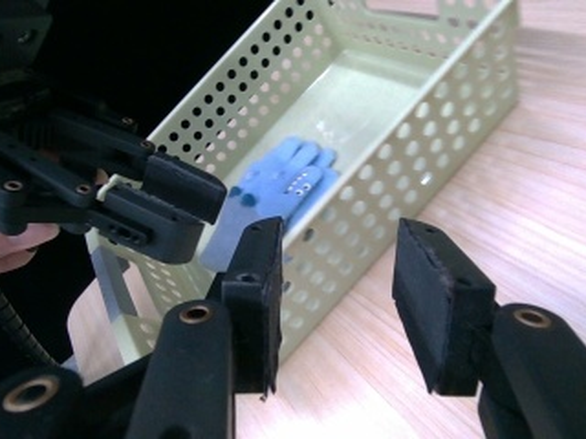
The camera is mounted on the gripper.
Does the gap between the lens and the blue glove exceed 10 cm? (Y/N)

Y

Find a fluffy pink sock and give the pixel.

Not found

Depth estimate for the surface at (107, 231), please. Answer in centimeters.

16.7

